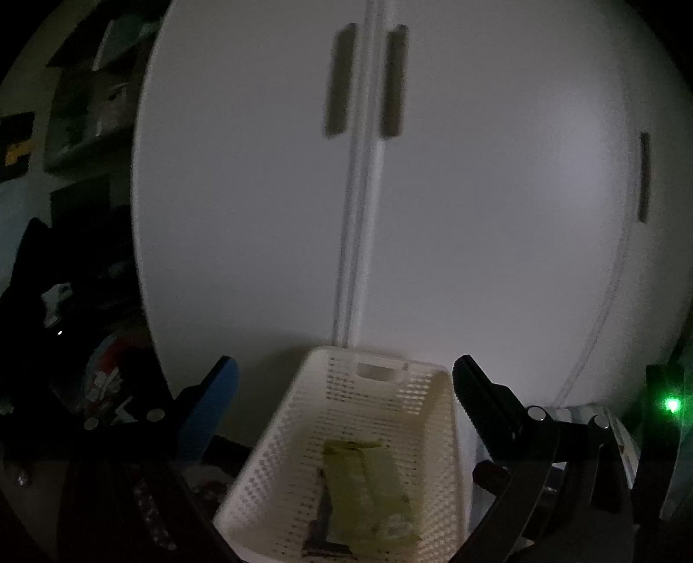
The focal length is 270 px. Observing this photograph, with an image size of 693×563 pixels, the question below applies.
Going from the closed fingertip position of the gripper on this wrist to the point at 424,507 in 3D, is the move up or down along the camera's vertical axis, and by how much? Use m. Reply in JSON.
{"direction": "down", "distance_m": 0.225}

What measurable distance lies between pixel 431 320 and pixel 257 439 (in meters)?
0.525

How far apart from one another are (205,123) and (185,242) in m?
0.207

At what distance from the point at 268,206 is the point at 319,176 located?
8.5 centimetres

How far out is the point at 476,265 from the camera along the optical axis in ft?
1.065

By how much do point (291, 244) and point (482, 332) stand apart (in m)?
0.304

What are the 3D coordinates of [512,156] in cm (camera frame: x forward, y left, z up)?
(26.4, -21.3, 16.4)

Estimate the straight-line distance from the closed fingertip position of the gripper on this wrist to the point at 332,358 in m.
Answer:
0.255

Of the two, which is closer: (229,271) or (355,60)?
(355,60)

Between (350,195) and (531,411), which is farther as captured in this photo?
(350,195)

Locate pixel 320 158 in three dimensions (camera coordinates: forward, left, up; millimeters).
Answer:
(318, 32, 163)

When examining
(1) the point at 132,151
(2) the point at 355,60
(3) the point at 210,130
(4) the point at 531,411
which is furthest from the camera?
(1) the point at 132,151

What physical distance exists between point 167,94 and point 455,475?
693 mm

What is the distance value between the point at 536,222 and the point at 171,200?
0.574m

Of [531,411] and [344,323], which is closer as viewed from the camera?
[531,411]

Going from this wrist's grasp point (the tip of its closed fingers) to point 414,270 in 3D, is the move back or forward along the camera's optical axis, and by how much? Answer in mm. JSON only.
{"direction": "forward", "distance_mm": 214}

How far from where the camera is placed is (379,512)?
18.7 centimetres

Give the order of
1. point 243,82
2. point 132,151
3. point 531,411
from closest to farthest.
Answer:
point 531,411 < point 243,82 < point 132,151

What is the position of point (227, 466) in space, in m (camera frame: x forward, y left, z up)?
(0.573, 0.330, -0.508)

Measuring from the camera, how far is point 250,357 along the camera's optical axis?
1.506ft

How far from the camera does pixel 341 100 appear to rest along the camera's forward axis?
0.927ft

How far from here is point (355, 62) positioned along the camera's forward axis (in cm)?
25.8

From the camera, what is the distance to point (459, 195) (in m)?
0.299

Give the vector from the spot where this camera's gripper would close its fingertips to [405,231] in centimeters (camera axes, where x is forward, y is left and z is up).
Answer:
(20.0, -7.7, 10.2)

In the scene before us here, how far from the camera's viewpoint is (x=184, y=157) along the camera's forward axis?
1.152 ft

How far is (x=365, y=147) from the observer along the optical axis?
30.2cm

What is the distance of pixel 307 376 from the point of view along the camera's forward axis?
332 mm
